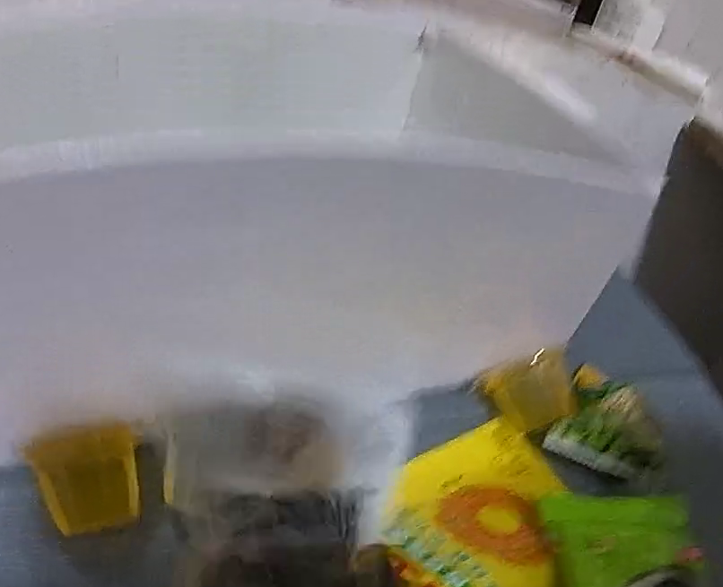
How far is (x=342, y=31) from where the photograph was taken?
318 millimetres

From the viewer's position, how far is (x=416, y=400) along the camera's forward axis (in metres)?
0.239

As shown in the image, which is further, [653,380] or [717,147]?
[717,147]

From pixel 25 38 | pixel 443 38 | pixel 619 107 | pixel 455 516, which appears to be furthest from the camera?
pixel 619 107

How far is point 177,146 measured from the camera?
4.73 inches

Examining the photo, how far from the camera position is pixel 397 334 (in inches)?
8.08

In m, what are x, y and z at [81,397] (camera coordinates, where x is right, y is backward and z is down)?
(-0.089, -0.158, 0.030)

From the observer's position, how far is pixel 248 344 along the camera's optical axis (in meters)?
0.175

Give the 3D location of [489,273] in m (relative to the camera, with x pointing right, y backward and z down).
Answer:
(0.047, -0.201, -0.008)

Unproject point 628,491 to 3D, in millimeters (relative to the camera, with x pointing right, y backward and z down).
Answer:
(132, -233, 88)

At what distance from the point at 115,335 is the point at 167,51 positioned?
0.675ft

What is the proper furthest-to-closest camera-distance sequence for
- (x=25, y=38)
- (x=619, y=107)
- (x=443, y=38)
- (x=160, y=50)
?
(x=619, y=107) → (x=443, y=38) → (x=160, y=50) → (x=25, y=38)

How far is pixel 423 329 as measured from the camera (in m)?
0.209

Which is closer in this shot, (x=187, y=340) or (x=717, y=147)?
(x=187, y=340)

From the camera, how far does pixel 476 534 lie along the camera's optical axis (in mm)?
175

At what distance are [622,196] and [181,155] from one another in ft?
0.536

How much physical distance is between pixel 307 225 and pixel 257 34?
20.5cm

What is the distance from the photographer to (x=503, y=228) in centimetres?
18.7

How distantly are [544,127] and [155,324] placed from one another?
0.216 metres

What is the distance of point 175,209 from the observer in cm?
13.0

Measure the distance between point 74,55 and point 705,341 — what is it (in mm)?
1098

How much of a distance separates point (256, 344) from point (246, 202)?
0.056m
